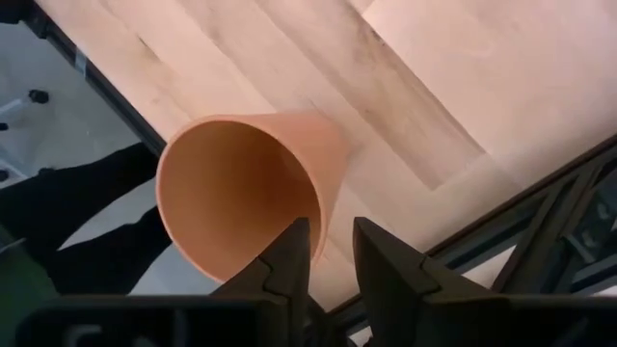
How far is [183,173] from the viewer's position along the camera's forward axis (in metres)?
0.16

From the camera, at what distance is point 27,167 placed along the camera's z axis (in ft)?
4.80

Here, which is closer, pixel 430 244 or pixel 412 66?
pixel 412 66

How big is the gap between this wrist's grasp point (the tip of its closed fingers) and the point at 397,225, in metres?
0.15

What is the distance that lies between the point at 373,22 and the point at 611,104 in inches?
6.01

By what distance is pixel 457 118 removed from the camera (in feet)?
0.70

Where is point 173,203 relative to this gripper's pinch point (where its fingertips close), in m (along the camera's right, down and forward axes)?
(-0.076, -0.005, 0.044)

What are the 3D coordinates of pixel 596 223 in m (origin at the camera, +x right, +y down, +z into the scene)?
(0.164, 0.026, 0.176)

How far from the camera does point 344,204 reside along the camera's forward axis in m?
0.26

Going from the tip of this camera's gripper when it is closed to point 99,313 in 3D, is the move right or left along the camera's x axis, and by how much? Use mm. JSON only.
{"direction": "left", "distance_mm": 32}

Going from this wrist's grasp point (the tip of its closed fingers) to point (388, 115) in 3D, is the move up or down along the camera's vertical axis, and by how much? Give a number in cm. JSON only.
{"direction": "up", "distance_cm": 6.3}

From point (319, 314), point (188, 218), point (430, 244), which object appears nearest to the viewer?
point (188, 218)

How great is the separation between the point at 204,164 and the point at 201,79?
0.12 metres

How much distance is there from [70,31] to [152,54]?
9.0 cm

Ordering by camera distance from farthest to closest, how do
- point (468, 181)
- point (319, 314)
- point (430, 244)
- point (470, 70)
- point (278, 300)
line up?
point (319, 314) → point (430, 244) → point (468, 181) → point (470, 70) → point (278, 300)

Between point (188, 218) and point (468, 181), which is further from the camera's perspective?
point (468, 181)

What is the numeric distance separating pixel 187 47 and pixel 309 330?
263 millimetres

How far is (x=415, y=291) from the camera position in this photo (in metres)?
0.06

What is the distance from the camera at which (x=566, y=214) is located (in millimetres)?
170

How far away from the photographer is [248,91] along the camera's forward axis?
25.0 cm

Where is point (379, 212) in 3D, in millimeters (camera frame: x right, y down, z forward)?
(58, 29, 251)

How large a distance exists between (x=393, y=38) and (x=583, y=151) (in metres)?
0.14

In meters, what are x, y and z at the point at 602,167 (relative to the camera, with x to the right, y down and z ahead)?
(0.173, -0.005, 0.181)

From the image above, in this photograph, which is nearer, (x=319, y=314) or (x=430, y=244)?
(x=430, y=244)

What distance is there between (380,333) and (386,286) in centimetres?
1.5

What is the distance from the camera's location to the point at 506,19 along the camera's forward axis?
188mm

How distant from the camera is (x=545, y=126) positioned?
0.655ft
